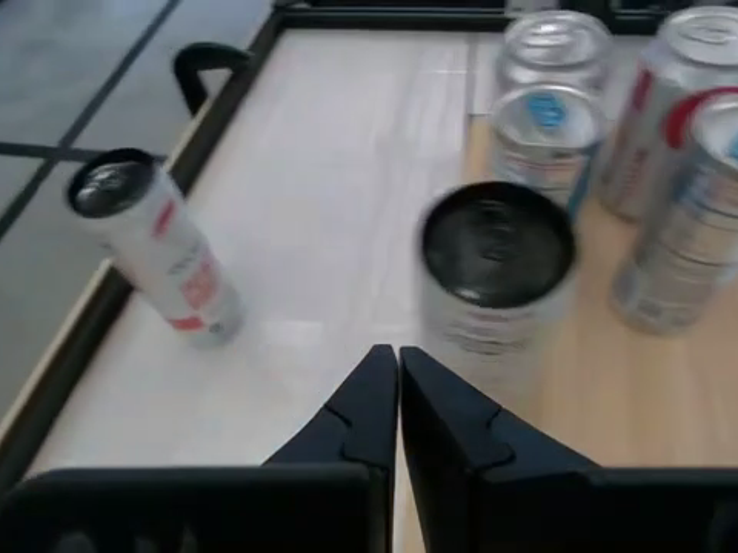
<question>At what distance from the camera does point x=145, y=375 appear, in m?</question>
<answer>0.386 m.</answer>
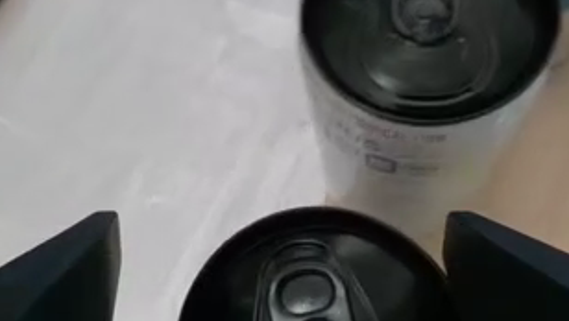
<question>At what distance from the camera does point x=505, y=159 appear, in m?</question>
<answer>0.289 m.</answer>
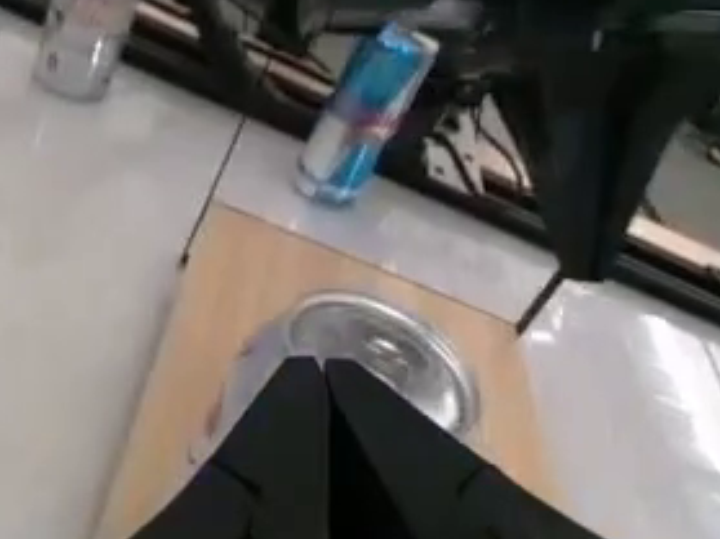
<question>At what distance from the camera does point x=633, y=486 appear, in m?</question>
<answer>0.541 m.</answer>
